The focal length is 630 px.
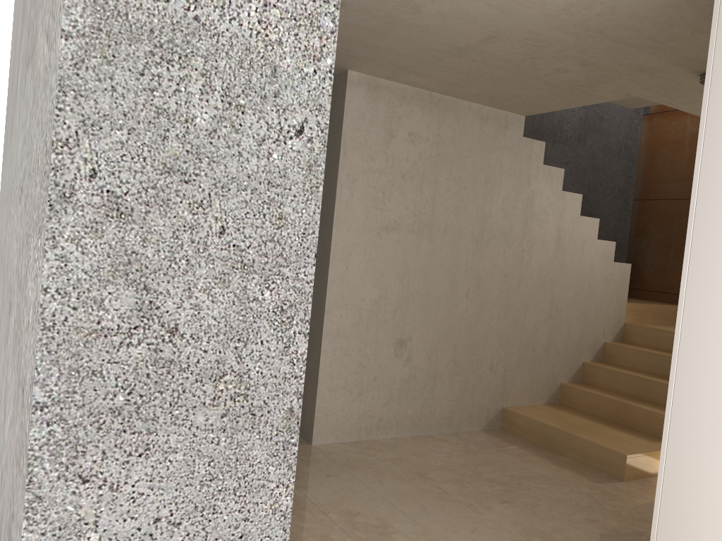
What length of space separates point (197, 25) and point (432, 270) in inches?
164

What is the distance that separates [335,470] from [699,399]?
7.44 ft

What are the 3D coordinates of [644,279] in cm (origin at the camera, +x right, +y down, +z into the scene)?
(304, 9, 669)

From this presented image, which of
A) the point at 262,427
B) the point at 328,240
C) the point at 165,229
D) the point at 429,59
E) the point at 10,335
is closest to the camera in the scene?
the point at 165,229

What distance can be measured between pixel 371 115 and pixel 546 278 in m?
2.07

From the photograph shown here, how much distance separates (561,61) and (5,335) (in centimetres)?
326

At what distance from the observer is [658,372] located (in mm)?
5143

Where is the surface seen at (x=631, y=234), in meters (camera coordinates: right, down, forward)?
(2.97, -0.39, 6.87)

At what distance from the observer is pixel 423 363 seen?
460 centimetres

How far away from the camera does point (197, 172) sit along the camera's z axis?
1.51 ft

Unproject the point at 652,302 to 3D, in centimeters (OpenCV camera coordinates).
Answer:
(295, 32, 632)

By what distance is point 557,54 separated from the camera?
3.39m

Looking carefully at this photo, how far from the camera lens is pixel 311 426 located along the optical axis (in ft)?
13.8

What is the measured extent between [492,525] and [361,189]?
221 cm

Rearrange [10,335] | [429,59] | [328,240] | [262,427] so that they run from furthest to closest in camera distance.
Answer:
[328,240] → [429,59] → [10,335] → [262,427]

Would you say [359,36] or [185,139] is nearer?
[185,139]

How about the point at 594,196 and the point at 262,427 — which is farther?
the point at 594,196

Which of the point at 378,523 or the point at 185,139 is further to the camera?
the point at 378,523

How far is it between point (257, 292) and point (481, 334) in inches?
178

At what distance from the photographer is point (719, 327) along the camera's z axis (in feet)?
6.60

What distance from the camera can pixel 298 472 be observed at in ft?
12.1

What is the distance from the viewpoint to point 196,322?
0.47 m

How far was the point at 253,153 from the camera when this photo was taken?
48cm
